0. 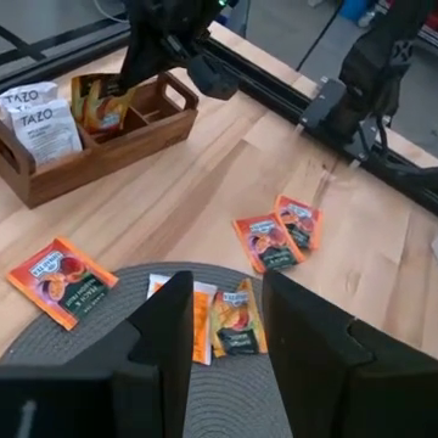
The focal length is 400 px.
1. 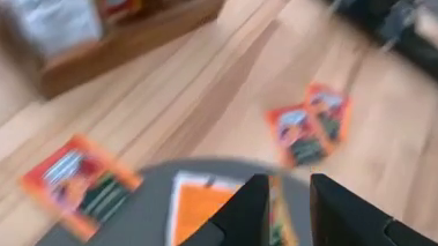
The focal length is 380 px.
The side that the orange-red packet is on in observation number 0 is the left.
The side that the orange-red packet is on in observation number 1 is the left.
